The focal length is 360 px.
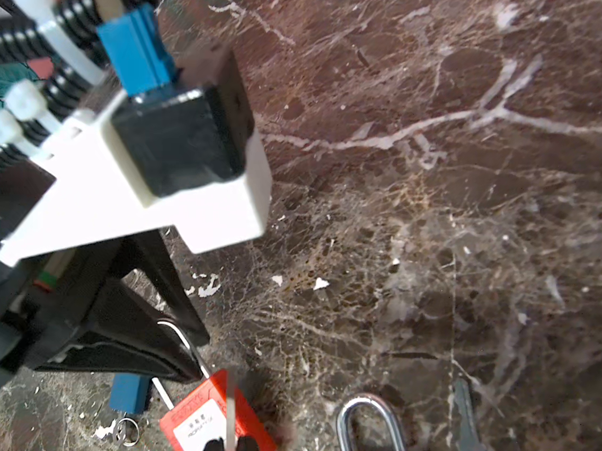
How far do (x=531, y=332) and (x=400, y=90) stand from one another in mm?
127

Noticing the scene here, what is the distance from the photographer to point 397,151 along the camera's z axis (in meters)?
0.20

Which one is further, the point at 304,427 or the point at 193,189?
the point at 304,427

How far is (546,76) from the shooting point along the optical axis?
0.18 m

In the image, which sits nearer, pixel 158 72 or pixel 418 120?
pixel 158 72

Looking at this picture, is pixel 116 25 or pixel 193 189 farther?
pixel 193 189

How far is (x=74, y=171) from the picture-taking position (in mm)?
86

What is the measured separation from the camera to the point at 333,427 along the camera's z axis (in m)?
0.16

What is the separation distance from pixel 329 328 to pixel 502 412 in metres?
0.07

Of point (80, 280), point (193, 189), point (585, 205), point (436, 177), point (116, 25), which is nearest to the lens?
point (116, 25)

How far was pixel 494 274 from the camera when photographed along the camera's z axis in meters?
0.16

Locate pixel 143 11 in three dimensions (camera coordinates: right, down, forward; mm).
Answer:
(-31, -39, 67)

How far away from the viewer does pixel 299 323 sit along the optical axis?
191mm

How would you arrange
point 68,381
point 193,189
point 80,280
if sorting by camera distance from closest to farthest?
point 193,189, point 80,280, point 68,381

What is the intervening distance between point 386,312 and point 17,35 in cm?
16.1

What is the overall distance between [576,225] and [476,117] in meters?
0.06

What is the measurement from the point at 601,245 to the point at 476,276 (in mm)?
37

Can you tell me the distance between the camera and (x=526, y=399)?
0.14 meters

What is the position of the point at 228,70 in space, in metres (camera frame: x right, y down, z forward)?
(-0.017, -0.033, 0.083)

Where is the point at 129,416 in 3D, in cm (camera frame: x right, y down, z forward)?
(-12.5, 13.1, 23.2)

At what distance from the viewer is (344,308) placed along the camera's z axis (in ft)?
0.60

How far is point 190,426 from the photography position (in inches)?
6.30

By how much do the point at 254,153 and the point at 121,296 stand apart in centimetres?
8.5
